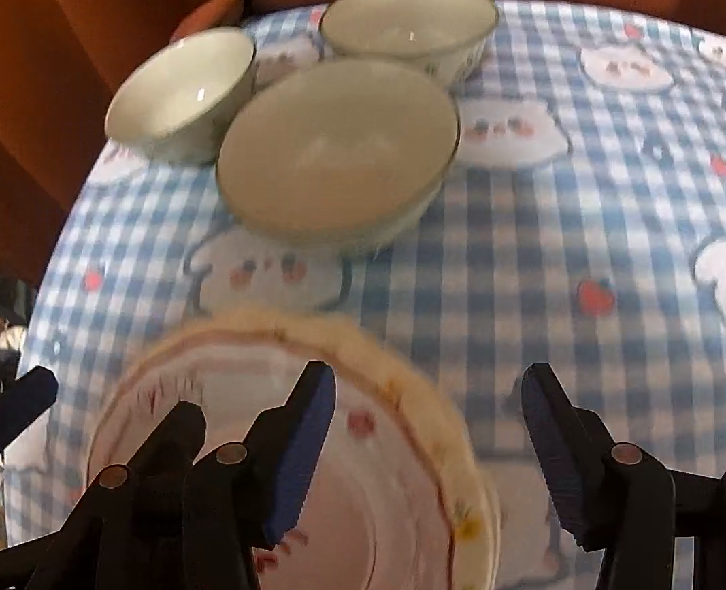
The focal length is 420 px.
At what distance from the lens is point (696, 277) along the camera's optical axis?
0.201 meters

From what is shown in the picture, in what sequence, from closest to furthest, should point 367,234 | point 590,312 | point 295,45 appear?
point 367,234, point 590,312, point 295,45

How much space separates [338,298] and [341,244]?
0.060m

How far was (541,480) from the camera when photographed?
0.180m

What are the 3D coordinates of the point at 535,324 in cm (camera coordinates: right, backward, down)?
(9.2, -21.2, 1.7)

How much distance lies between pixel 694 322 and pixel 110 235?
0.419m

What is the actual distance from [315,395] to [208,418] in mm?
108

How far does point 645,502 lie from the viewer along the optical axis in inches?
2.14

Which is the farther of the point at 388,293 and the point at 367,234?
the point at 388,293

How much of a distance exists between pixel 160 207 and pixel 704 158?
428mm

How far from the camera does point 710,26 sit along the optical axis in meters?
0.285

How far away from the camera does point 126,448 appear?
0.179 m

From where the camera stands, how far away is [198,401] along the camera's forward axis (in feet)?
0.598

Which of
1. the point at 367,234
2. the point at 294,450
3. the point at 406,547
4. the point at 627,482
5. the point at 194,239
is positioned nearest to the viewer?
the point at 627,482

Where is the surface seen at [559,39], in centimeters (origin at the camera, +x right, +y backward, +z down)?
(17.7, -30.8, -24.1)

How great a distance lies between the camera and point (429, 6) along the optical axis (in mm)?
268

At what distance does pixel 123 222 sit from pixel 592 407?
0.349 m

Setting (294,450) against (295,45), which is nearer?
(294,450)

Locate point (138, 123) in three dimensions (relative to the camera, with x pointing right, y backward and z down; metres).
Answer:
(-0.182, -0.276, -0.128)

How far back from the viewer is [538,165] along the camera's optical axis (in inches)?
9.92

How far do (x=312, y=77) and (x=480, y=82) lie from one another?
0.150 meters

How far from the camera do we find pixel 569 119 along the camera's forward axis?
0.871 ft

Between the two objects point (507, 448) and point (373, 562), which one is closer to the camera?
point (373, 562)
